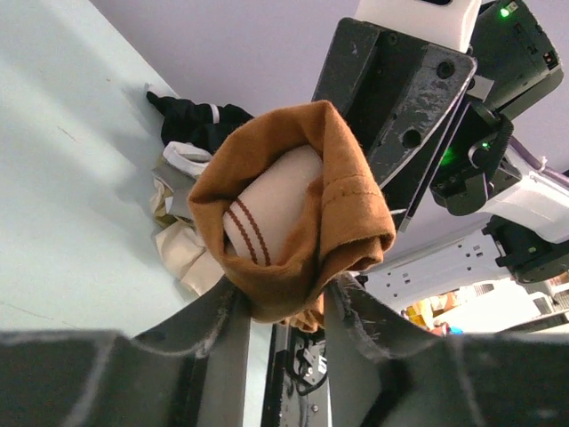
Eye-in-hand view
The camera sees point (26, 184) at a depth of 377 mm.
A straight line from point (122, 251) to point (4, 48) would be 255 mm long.
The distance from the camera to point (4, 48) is 423 mm.
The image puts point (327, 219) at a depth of 97 mm.
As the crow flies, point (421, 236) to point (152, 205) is 646 mm.
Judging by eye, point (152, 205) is 502 mm from the camera.
